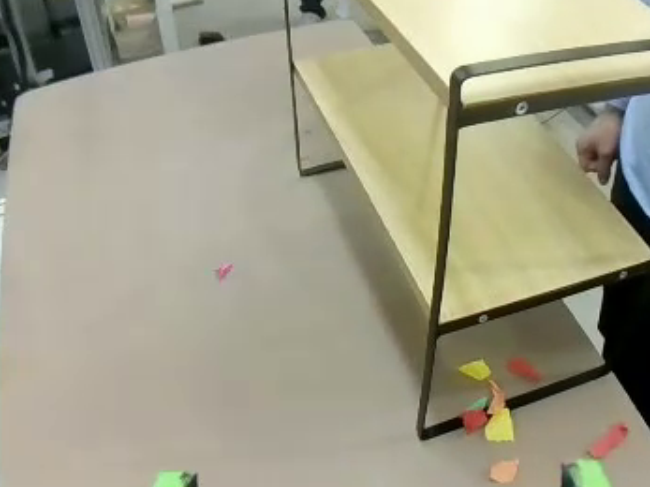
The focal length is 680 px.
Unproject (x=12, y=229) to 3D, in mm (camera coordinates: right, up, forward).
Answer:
(-408, 22, 817)

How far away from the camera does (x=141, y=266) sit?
2.477ft

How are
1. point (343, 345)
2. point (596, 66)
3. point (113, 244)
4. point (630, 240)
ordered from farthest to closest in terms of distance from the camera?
1. point (113, 244)
2. point (343, 345)
3. point (630, 240)
4. point (596, 66)

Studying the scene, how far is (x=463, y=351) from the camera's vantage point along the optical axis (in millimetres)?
647

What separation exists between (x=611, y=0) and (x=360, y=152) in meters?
0.265

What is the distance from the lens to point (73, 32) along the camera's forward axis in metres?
2.769

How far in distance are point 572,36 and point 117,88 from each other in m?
0.822

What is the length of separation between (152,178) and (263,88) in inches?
9.63

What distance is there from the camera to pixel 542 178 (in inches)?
22.82

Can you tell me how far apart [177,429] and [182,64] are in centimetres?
68.1

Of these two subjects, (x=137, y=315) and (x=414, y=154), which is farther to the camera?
(x=137, y=315)

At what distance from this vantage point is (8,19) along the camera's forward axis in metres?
2.112

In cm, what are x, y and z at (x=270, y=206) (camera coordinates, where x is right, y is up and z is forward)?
(-6.6, 4.4, 81.5)

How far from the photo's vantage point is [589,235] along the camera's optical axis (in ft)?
1.729

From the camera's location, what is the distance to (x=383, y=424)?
23.39 inches

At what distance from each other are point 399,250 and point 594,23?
8.88 inches

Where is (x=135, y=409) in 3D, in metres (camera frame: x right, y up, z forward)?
(-0.182, -0.158, 0.618)

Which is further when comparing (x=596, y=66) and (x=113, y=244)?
(x=113, y=244)

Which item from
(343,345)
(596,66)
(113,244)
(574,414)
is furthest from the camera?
(113,244)

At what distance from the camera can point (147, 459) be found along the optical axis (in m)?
0.578

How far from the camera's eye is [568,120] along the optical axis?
249.3cm

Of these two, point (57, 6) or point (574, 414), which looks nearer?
point (574, 414)

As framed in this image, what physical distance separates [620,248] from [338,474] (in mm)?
307
